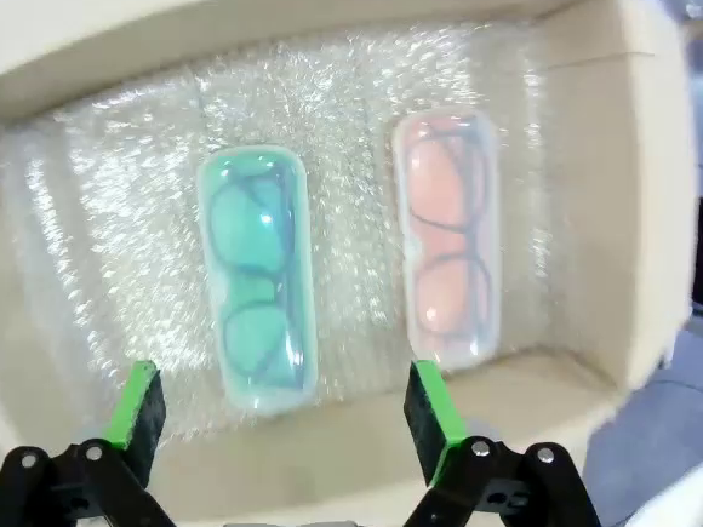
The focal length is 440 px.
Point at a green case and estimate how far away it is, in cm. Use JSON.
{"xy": [257, 279], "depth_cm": 24.7}
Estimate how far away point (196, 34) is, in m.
0.187
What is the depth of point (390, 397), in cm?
29.7
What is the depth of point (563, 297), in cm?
27.9
